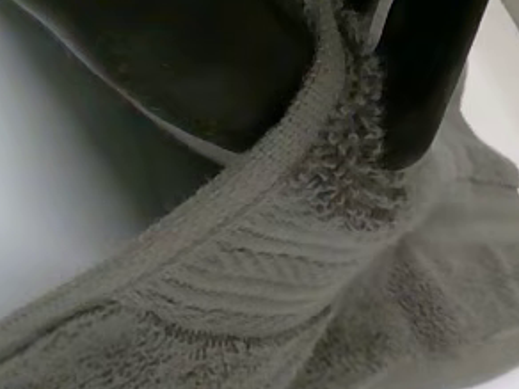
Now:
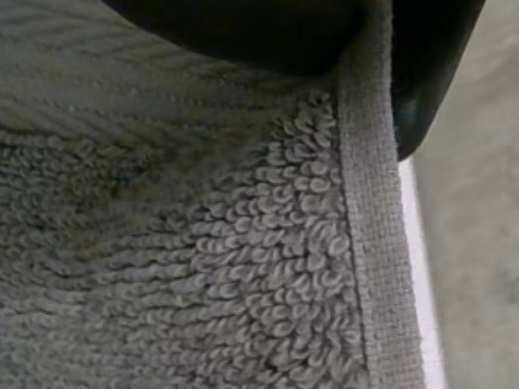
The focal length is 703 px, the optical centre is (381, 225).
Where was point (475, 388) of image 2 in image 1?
out of view
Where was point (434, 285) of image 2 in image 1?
out of view
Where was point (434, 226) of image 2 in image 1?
out of view
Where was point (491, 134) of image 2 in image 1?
out of view
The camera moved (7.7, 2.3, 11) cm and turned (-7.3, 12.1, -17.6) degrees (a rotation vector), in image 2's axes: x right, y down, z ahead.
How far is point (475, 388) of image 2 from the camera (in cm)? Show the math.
In image 1: out of view, so can't triangulate
Depth by eye ≈ 56.4 cm
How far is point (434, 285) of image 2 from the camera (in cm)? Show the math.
In image 1: out of view, so can't triangulate
Depth by eye ≈ 59.1 cm
